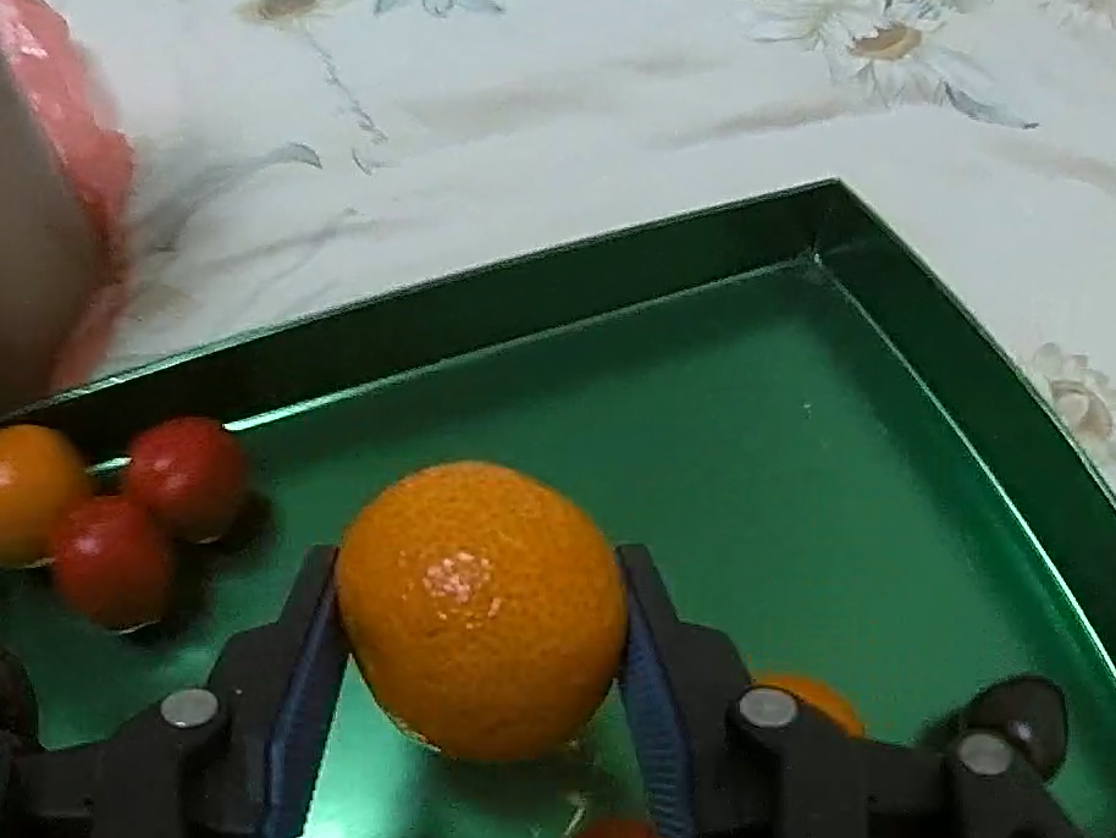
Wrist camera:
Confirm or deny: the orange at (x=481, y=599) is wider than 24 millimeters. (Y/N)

Y

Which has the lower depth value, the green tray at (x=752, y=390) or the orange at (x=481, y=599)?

orange

